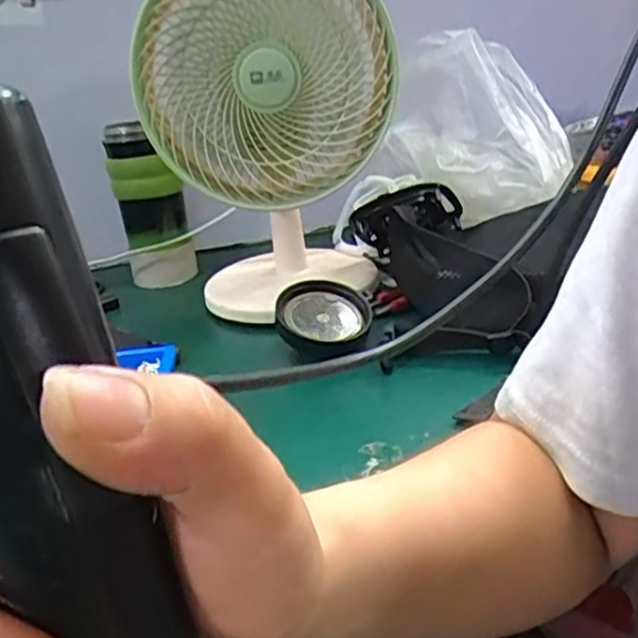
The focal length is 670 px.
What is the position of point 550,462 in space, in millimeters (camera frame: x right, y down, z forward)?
(102, 63, 298)

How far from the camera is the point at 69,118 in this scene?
770mm

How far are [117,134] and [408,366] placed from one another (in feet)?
1.40

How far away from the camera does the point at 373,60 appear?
0.58m

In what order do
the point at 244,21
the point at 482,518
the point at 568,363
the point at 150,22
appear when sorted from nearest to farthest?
the point at 482,518 < the point at 568,363 < the point at 150,22 < the point at 244,21

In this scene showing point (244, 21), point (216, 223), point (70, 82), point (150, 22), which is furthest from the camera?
point (216, 223)

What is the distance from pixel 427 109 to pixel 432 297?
26.2 centimetres

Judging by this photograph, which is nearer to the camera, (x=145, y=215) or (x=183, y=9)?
(x=183, y=9)

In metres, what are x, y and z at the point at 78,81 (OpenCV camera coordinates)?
(-0.251, -0.247, 0.692)

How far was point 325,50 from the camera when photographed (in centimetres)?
57.9

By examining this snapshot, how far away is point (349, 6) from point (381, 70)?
2.37 inches

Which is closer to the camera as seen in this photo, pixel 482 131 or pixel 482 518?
pixel 482 518

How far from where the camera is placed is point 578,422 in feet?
0.93

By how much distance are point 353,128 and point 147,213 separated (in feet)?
1.04

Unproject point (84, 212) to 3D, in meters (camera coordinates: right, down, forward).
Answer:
(-0.363, -0.165, 1.031)

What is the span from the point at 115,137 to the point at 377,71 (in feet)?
1.06

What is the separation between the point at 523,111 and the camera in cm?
69.9

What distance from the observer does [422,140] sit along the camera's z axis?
769mm

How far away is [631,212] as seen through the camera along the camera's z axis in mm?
261

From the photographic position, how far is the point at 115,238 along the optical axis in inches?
45.74

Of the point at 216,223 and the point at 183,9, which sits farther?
the point at 216,223

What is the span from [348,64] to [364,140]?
6.7 centimetres

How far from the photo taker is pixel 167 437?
0.373 feet
